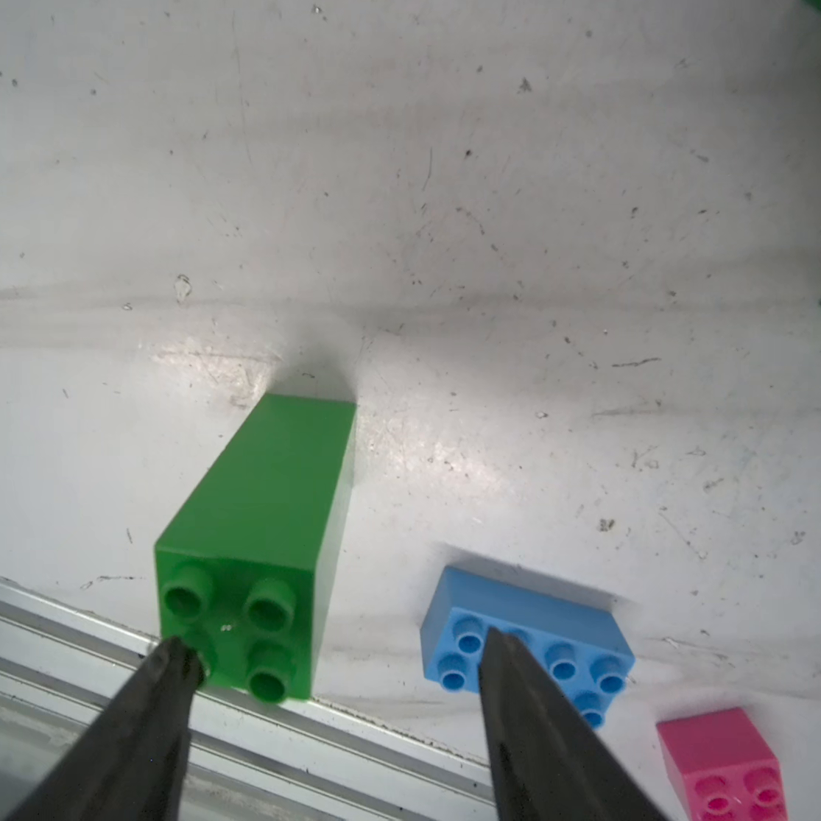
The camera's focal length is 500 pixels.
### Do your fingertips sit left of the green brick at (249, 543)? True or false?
False.

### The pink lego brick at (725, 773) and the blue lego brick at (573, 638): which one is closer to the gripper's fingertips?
The blue lego brick.

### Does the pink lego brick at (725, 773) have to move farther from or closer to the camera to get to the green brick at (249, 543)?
Closer.

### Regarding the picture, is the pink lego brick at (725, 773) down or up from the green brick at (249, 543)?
Down.

